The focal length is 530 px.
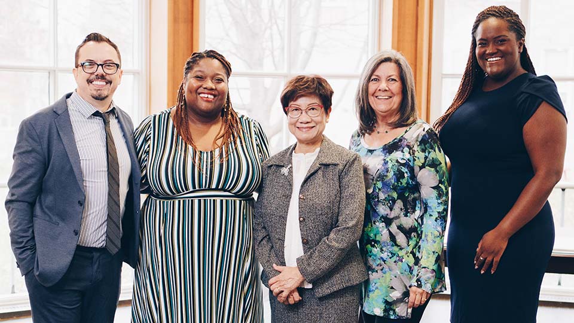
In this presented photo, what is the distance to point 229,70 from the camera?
82.0 inches

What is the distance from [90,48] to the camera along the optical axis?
1949 mm

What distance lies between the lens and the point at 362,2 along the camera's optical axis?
3787 millimetres

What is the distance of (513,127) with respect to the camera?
1831 millimetres

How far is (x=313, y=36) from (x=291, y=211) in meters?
2.17

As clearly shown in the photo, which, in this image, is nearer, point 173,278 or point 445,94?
point 173,278

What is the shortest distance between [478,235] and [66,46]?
2.77 metres

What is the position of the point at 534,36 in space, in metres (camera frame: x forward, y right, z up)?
(3.78, 1.76, 0.89)

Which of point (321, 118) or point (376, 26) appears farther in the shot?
point (376, 26)

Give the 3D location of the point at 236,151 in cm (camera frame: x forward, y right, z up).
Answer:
(205, -20, 4)

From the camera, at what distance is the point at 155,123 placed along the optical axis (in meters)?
2.09

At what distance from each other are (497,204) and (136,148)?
4.54 feet

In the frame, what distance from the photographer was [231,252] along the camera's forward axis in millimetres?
1993

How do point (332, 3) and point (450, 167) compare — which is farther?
point (332, 3)

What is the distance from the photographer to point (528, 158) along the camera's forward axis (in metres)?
1.84

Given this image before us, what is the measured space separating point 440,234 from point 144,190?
1171mm

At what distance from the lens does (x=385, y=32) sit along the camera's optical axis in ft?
12.2

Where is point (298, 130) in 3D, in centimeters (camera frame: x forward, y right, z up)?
(193, 4, 11)

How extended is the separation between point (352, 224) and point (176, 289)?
0.71 metres

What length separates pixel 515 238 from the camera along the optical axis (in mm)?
1852

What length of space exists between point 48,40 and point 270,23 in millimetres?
1446
